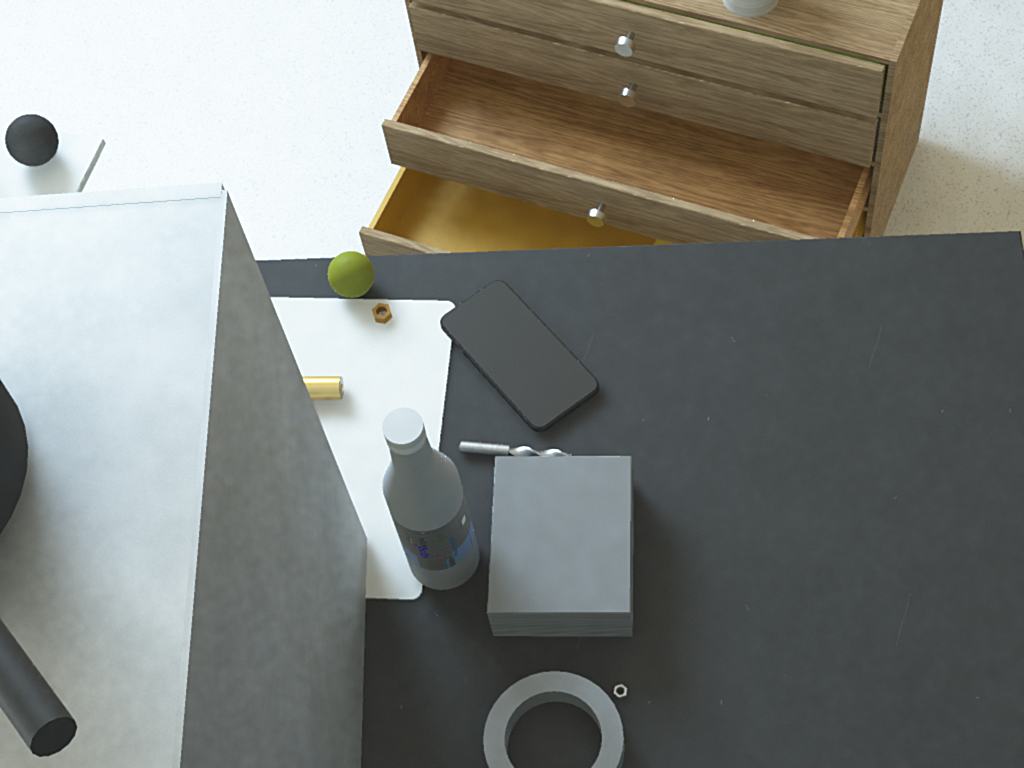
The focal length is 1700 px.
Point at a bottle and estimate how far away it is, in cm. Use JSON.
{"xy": [427, 505], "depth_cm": 128.7}
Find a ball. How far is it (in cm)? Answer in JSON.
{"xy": [351, 274], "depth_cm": 153.4}
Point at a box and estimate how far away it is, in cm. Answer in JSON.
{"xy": [562, 546], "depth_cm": 137.0}
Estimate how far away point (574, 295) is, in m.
1.549
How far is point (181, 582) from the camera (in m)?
0.889
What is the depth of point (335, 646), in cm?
126.9
